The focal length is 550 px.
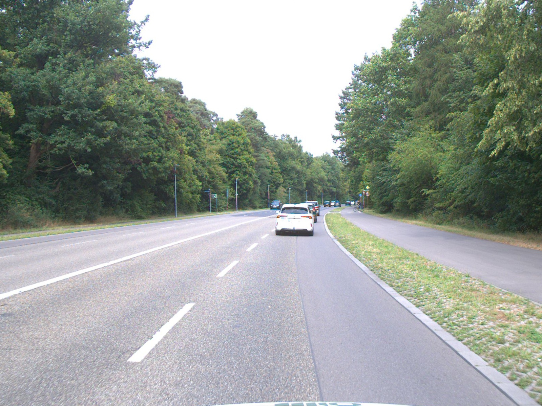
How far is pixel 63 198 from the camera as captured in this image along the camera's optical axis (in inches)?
1548

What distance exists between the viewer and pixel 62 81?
33.0 metres

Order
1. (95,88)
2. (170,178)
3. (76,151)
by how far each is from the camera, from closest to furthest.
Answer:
(95,88) < (76,151) < (170,178)

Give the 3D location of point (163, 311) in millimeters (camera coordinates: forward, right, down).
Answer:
(7554, -1465, 1417)

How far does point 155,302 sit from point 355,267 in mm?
6237

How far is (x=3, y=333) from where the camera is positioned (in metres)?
6.27

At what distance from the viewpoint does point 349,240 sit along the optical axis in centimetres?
2176

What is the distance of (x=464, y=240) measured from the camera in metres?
20.6

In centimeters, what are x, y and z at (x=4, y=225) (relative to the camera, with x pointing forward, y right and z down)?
(3202, -1535, 122)

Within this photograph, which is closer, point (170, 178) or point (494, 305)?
point (494, 305)

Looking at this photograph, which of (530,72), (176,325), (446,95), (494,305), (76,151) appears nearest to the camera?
(176,325)

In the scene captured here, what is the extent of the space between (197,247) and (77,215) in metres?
23.7

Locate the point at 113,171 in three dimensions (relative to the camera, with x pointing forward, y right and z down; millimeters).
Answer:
(38500, -10958, -2138)

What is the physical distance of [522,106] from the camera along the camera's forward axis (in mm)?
17142

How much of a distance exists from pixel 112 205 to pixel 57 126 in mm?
10893

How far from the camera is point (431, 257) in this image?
15035mm

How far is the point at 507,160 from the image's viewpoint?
20097 mm

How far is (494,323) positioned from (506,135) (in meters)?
11.9

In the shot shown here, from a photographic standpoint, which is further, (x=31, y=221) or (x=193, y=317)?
(x=31, y=221)

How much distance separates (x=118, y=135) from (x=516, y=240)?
1040 inches

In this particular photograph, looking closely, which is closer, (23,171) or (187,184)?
(23,171)

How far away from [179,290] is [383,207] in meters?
56.7

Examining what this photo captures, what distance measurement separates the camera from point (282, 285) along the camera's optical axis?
10.00 metres
